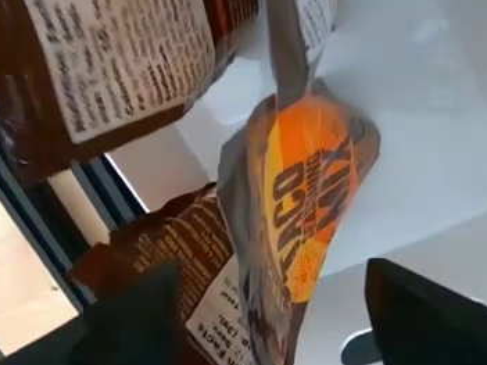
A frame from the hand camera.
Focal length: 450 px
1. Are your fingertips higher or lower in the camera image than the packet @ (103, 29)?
Lower.
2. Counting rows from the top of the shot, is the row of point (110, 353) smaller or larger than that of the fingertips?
Larger.
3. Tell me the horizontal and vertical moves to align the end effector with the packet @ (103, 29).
Left 43 mm and up 59 mm.
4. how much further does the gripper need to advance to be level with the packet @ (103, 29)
28 mm.
